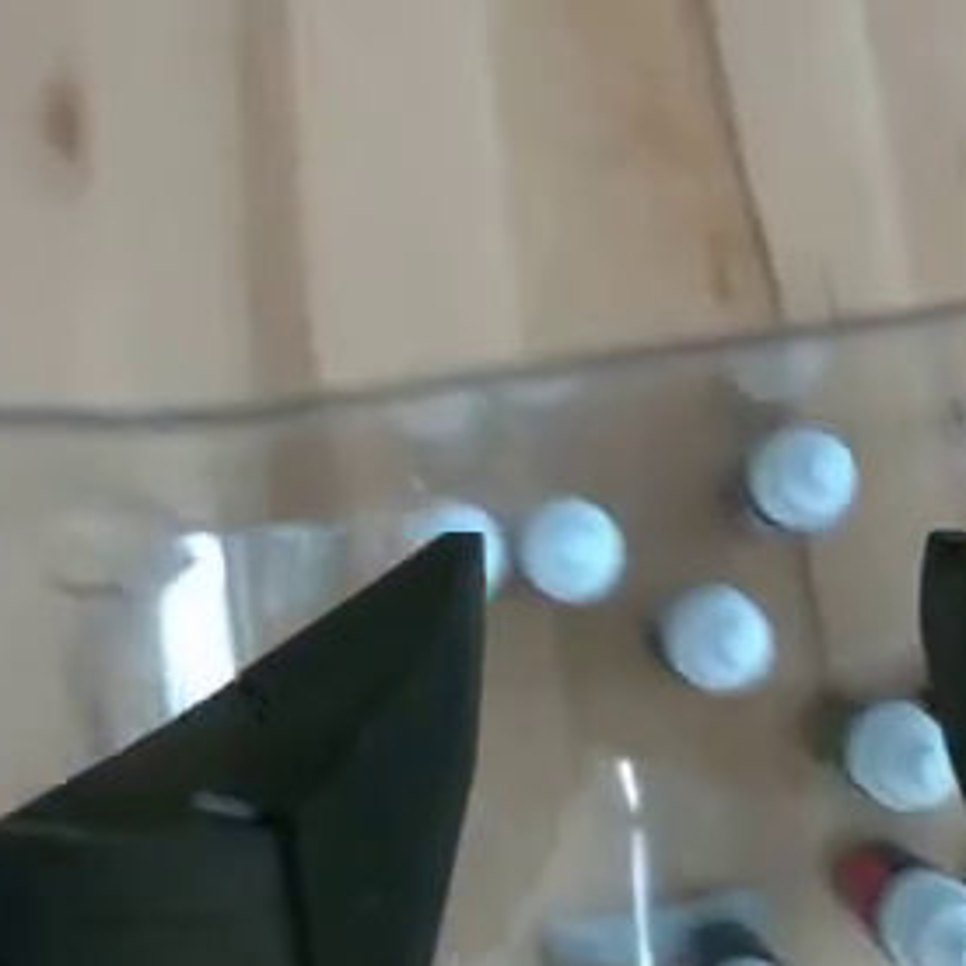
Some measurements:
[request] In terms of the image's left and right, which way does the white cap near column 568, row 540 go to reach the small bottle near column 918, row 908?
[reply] right
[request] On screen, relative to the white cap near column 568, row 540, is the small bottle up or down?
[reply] down
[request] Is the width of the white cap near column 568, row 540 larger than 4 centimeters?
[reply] no
